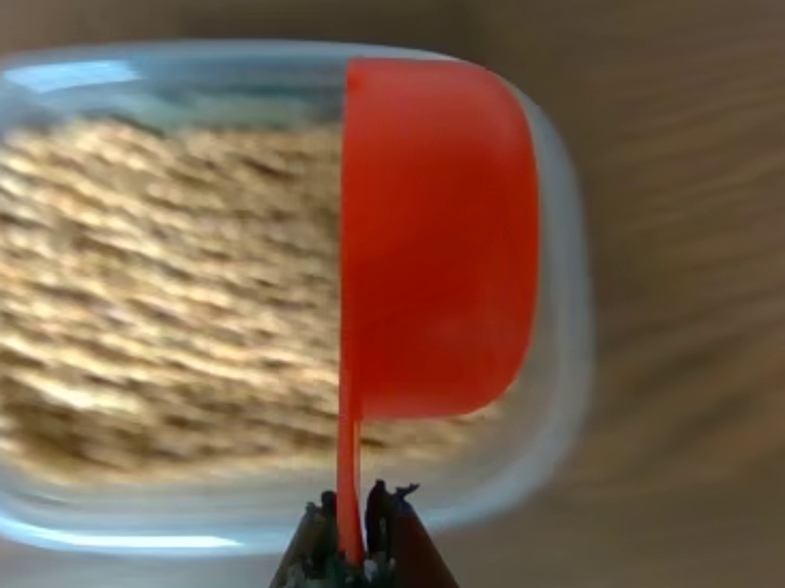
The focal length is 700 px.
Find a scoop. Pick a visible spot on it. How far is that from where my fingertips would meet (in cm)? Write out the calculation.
Where the fingertips would meet: at (339, 571), depth ≈ 9.5 cm
Scoop: at (440, 172), depth ≈ 9.8 cm
Ahead = object depth − fingertip depth = 9.8 − 9.5 = 0.3 cm
Right of the fingertips ≈ 1.4 cm
Down from the fingertips ≈ -5.5 cm
Straight-line distance = √(ahead² + right² + down²) = √(0.3² + 1.4² + (-5.5)²) = 5.7 cm
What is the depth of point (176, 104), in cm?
17.5
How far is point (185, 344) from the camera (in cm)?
18.8
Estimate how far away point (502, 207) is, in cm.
10.0
